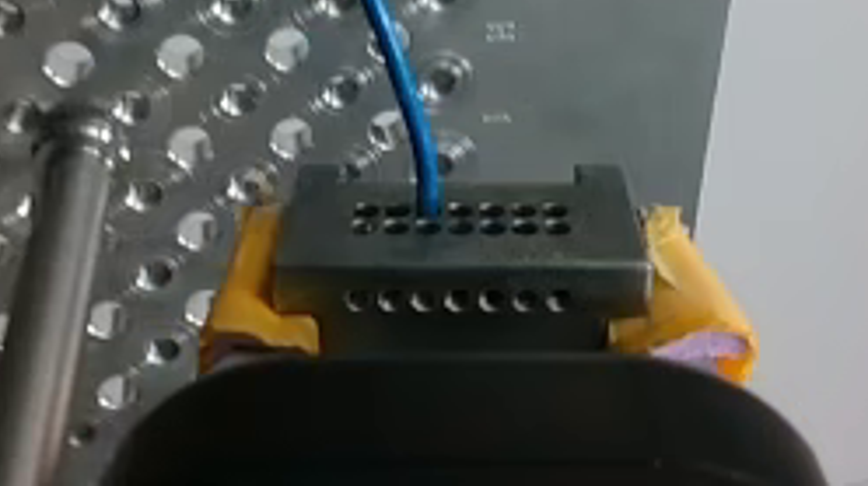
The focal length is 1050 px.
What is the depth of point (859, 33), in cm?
105.2
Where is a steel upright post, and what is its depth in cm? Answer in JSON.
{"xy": [54, 277], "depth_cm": 16.2}
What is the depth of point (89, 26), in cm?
19.3
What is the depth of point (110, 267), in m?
0.22
